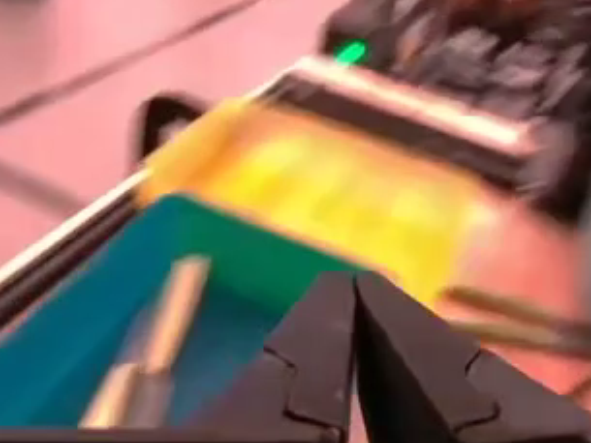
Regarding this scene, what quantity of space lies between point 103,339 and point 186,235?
101mm

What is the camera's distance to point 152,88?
2635mm

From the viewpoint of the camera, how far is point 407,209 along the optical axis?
631mm

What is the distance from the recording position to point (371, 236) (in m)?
0.598

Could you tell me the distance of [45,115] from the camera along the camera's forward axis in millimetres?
2312

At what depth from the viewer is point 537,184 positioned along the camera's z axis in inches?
27.47

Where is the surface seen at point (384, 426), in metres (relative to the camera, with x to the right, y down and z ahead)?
(0.012, 0.027, 0.084)

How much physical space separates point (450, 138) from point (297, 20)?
3.053 meters

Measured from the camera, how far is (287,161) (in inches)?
26.00

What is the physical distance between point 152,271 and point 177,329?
0.186 ft

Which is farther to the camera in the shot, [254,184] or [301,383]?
[254,184]

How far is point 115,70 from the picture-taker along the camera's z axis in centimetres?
270.8

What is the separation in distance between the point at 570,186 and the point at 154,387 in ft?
1.605

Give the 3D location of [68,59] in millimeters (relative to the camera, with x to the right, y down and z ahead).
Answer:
(-991, -714, 2711)

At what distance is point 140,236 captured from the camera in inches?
17.74

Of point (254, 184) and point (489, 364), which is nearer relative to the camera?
point (489, 364)

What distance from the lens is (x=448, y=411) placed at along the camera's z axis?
0.204 ft

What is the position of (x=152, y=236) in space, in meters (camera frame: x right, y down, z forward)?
(-0.107, 0.011, 0.469)

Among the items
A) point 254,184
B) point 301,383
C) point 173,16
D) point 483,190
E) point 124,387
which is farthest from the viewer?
point 173,16

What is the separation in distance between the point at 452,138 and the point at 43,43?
8.264 feet

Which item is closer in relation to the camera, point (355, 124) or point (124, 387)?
point (124, 387)

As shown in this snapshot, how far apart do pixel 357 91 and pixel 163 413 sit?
537 millimetres

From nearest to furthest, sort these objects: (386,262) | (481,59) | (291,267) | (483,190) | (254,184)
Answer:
(291,267) → (386,262) → (254,184) → (483,190) → (481,59)
